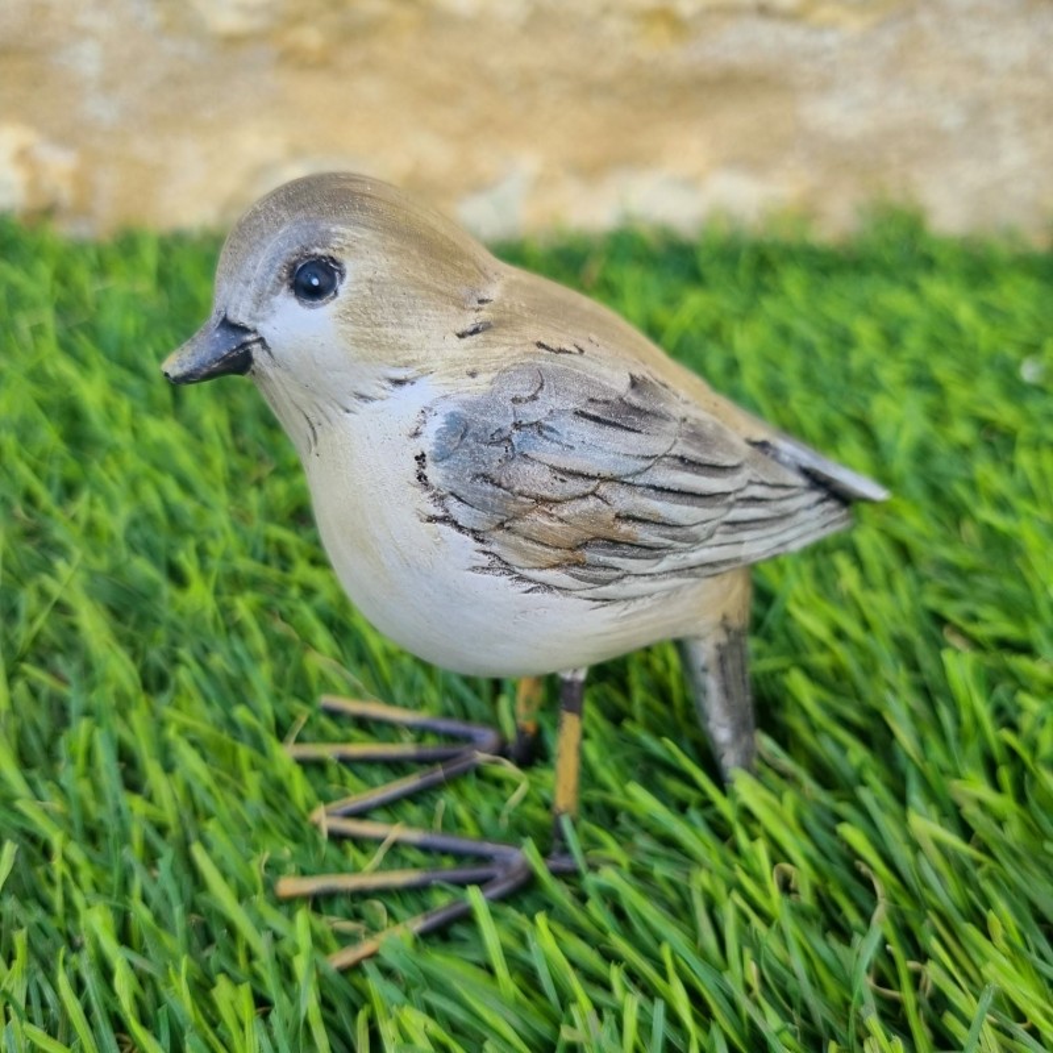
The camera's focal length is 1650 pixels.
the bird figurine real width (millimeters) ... 140
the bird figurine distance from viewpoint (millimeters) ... 310
